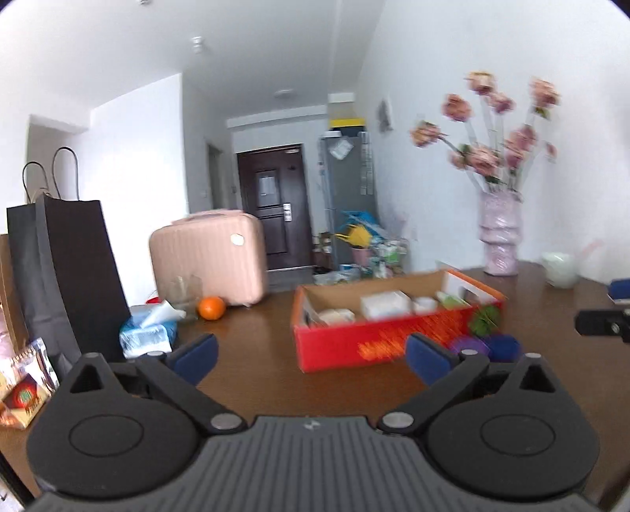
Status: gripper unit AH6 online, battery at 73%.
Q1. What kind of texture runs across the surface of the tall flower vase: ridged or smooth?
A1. Ridged

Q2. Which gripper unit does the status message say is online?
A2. The gripper unit online is AH6.

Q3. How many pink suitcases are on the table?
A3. Just one

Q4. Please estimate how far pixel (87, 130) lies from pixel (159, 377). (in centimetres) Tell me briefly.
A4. Around 398 centimeters, point to point.

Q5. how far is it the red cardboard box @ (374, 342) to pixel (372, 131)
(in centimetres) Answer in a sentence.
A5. The distance is about 294 centimeters.

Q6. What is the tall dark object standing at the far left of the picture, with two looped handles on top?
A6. It is a black shopping bag.

